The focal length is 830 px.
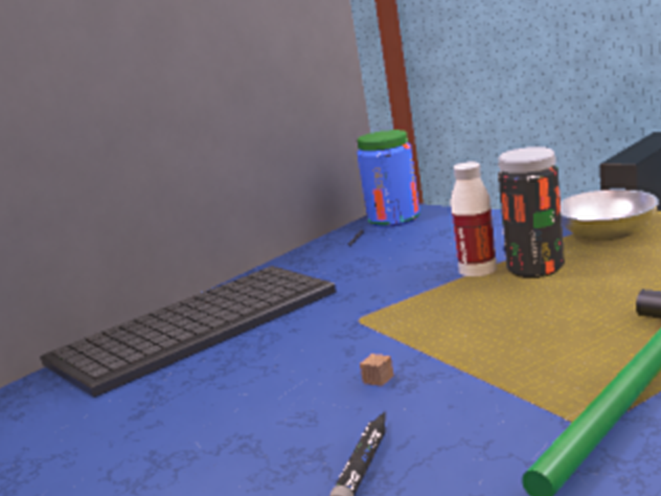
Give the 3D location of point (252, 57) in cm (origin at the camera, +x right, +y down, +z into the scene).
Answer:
(-10.0, -25.1, 116.1)

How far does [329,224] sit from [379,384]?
0.572 m

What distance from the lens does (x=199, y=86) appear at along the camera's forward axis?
110.2 centimetres

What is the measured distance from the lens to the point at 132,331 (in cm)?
94.3

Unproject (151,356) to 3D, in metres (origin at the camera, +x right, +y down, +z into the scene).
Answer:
(-0.180, 0.111, 0.873)

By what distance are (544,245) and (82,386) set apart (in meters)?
0.504

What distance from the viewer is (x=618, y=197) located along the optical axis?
1.072 meters

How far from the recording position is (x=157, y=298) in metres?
1.077

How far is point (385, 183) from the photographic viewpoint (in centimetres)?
119.5

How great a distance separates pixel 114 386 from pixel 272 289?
0.226m

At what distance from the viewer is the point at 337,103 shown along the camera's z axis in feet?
4.229

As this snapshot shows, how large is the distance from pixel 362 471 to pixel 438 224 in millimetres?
635

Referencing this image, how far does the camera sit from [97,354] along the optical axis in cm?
89.6

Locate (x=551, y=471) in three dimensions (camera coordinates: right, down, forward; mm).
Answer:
(147, 149, 535)

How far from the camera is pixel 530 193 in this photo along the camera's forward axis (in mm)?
897

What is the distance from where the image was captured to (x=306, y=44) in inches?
48.51
